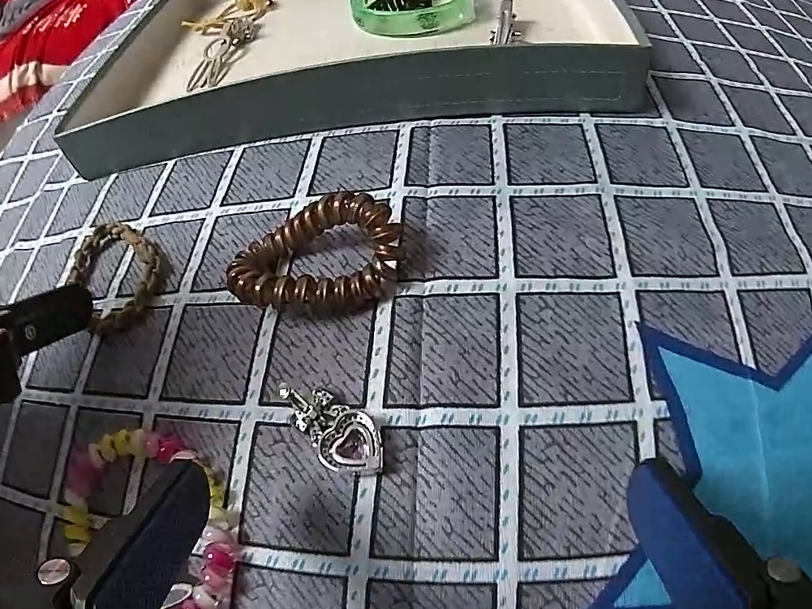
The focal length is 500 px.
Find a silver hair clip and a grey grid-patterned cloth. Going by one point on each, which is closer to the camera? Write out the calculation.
Silver hair clip: at (341, 433), depth ≈ 13.8 cm
Grey grid-patterned cloth: at (796, 173), depth ≈ 16.8 cm
Compare the depths: 13.8 < 16.8
Closer: silver hair clip
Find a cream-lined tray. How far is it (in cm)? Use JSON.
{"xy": [310, 70], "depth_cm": 17.9}
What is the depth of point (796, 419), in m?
0.121
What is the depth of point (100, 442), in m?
0.142
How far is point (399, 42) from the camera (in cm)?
23.7
